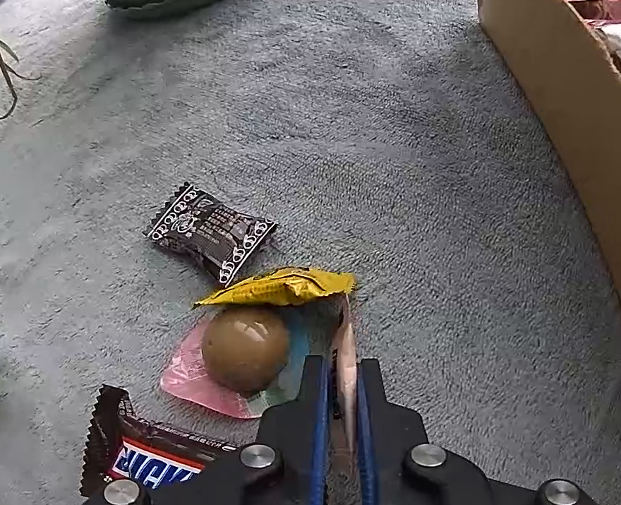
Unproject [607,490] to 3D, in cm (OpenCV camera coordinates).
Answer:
(8.7, 7.1, 9.3)

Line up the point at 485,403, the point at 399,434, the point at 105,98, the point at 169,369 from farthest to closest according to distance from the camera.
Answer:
the point at 105,98, the point at 169,369, the point at 485,403, the point at 399,434

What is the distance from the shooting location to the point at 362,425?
9.1 cm

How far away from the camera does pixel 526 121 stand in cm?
14.8

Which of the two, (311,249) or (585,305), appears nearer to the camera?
(585,305)

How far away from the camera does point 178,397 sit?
0.132 m

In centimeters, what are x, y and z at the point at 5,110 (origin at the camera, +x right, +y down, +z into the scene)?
(-22.8, -10.6, 25.5)

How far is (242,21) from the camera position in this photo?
214 mm

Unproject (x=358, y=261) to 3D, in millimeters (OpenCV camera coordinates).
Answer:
(16, 3, 142)

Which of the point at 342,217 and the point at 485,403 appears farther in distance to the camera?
the point at 342,217

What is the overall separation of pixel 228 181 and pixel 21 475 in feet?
0.513

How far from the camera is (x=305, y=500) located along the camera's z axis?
70 millimetres

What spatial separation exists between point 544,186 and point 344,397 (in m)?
0.098

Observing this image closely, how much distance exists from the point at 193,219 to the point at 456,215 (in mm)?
93

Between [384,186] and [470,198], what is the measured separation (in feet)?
0.098

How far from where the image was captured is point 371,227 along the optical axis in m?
0.146

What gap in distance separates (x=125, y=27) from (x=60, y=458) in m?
0.258

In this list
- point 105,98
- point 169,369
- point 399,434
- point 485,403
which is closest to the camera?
point 399,434

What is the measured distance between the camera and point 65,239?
0.180 meters

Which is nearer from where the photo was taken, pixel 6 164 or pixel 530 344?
pixel 530 344

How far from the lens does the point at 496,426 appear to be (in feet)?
0.363

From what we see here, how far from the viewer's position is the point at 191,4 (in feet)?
0.740

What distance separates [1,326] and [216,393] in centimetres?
12.8
